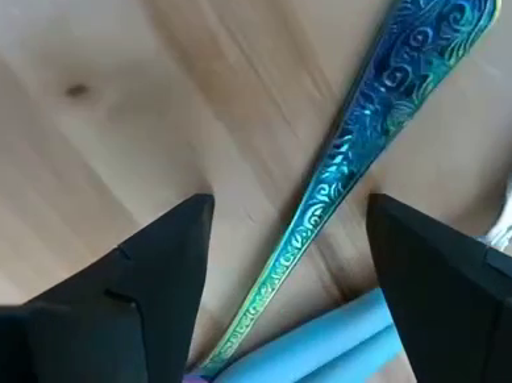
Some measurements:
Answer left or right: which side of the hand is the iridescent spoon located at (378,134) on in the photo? Right
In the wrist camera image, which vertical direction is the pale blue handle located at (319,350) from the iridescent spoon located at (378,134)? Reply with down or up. Down
